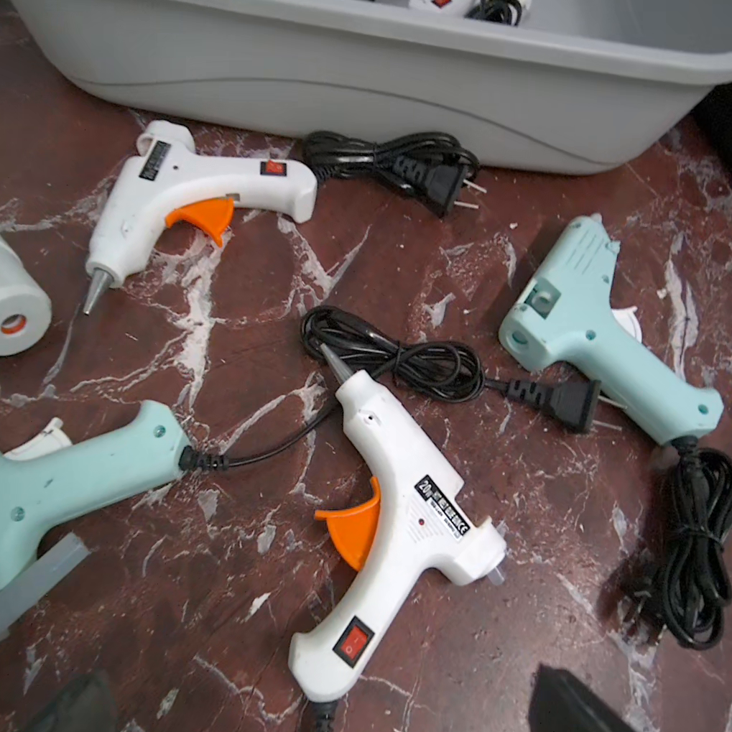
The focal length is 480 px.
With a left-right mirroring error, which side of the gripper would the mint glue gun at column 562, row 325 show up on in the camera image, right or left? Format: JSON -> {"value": "left"}
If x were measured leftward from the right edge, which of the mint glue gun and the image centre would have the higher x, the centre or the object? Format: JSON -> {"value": "the centre"}
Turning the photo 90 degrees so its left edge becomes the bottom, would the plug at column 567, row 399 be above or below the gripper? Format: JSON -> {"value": "above"}
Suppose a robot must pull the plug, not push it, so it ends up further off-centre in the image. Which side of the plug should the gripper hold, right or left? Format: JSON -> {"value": "right"}
